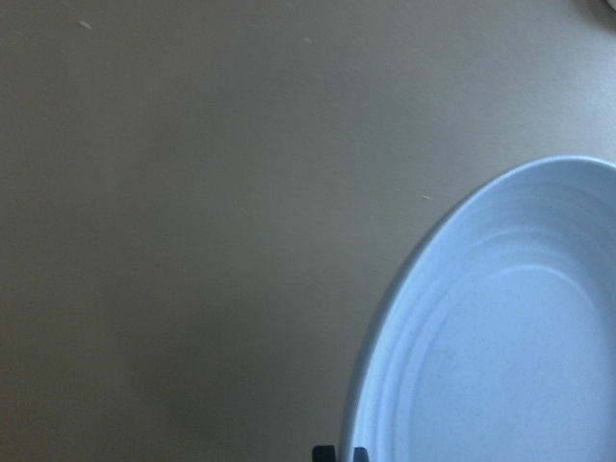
Input: How much distance separates the camera from the spot at (577, 363)? (Unit: millimeters)
Output: 216 millimeters
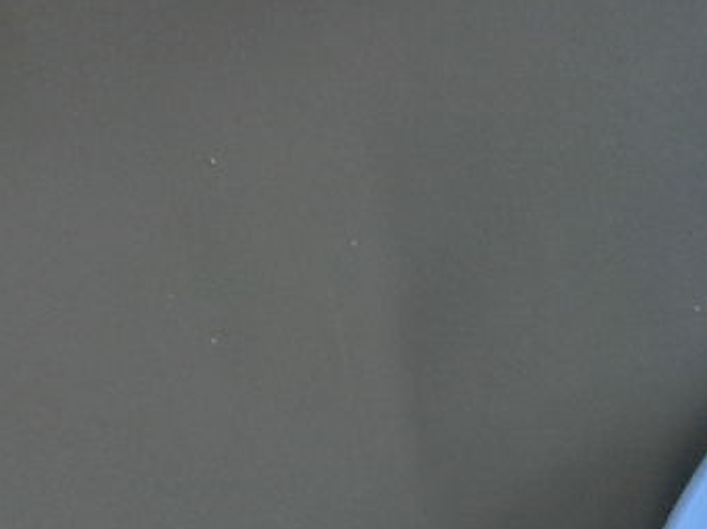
Input: How much distance separates the camera from the spot at (195, 525)? (Unit: millimeters)
Output: 213 millimeters
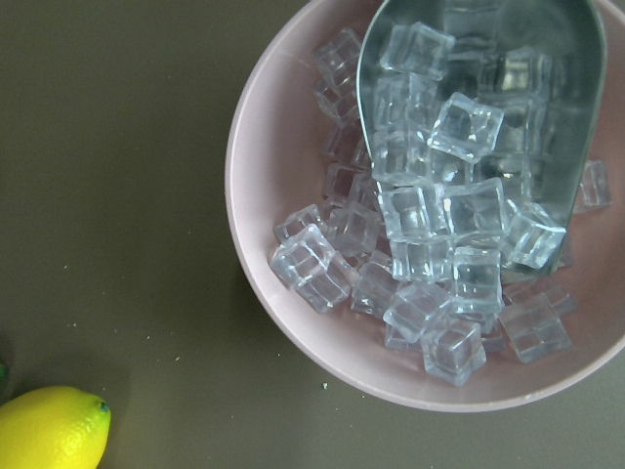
Input: How much distance separates the camera from the spot at (491, 211)? (Unit: millimeters)
Output: 199 millimeters
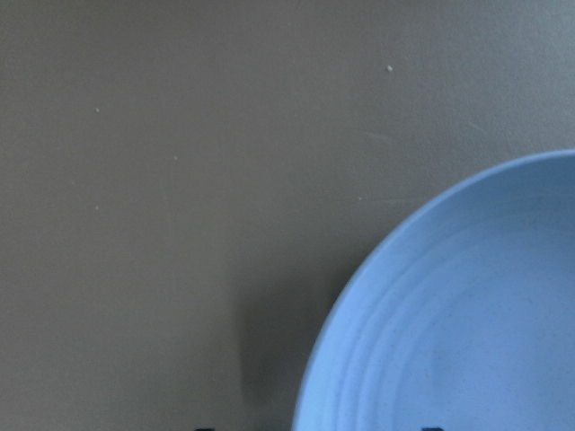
Input: How much distance separates the camera from the spot at (489, 164)? (Unit: millimeters)
Output: 183 millimeters
